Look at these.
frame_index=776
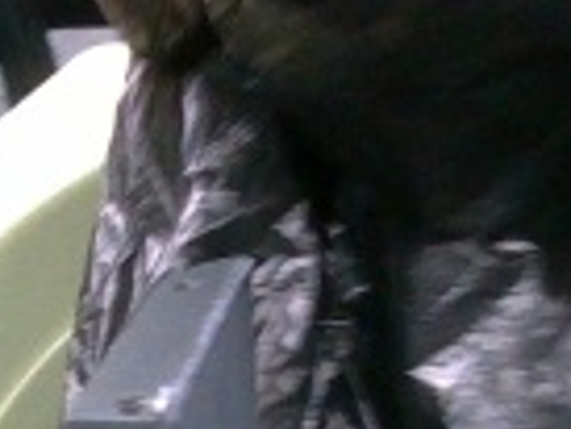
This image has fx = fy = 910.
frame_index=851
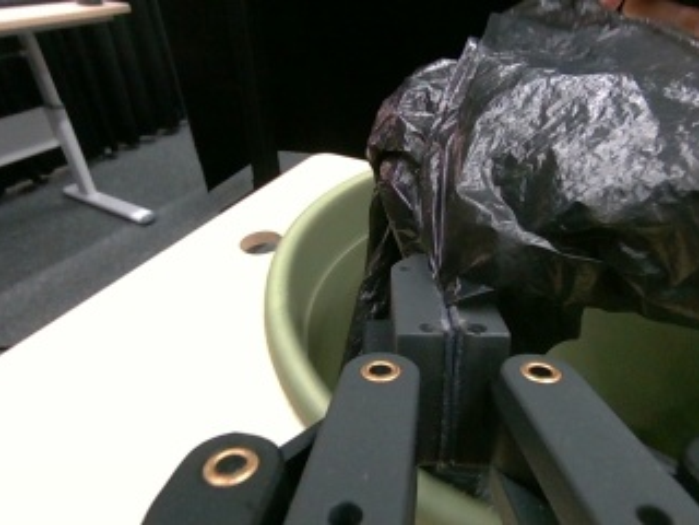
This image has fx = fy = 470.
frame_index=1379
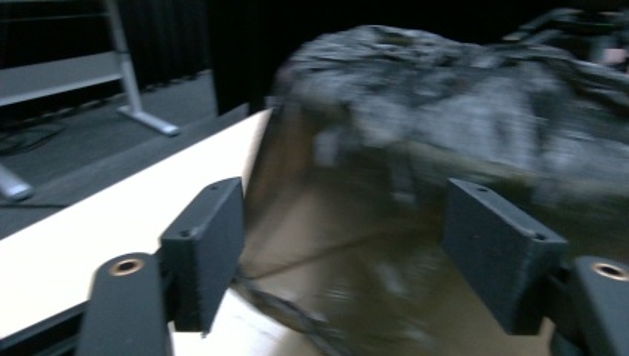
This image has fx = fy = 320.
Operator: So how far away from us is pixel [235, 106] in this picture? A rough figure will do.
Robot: 1709 mm
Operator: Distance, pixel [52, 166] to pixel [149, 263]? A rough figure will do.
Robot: 1822 mm
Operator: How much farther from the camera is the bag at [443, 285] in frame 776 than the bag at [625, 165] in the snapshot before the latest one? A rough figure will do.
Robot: 45 mm
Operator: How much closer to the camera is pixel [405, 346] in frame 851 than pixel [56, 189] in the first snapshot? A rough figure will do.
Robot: 113 mm
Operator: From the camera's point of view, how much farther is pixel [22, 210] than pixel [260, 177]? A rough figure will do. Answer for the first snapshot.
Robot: 56 mm
